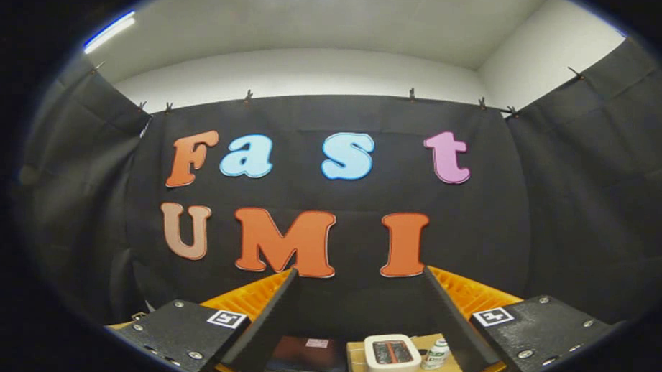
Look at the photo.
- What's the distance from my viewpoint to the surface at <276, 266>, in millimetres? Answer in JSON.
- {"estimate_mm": 768}
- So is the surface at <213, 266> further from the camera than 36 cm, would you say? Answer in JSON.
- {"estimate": true}
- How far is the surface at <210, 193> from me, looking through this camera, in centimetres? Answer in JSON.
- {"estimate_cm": 87.4}
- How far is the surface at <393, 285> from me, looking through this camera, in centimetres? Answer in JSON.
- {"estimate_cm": 73.4}
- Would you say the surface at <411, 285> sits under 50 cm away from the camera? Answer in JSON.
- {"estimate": false}
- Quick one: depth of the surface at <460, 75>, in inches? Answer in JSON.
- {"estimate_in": 75.6}
